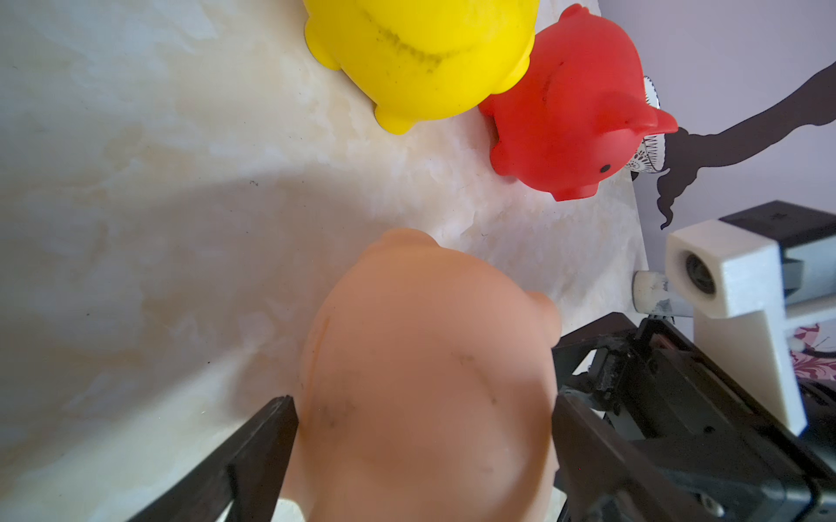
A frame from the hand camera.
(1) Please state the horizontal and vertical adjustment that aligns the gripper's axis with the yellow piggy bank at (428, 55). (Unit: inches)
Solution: In gripper coordinates, pointing the fingers straight at the yellow piggy bank at (428, 55) calls for a shift of 0.1 in right and 4.0 in up.
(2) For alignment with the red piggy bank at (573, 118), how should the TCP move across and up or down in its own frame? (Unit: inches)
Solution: Aligning the claw with the red piggy bank at (573, 118) in the gripper's frame takes 3.9 in right and 2.9 in up.
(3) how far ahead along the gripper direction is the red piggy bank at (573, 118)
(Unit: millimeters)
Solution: The red piggy bank at (573, 118) is 143 mm ahead.
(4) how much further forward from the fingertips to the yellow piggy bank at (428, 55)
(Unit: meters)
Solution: Approx. 0.079 m.
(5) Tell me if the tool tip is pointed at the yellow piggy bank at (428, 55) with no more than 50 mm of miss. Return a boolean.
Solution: False
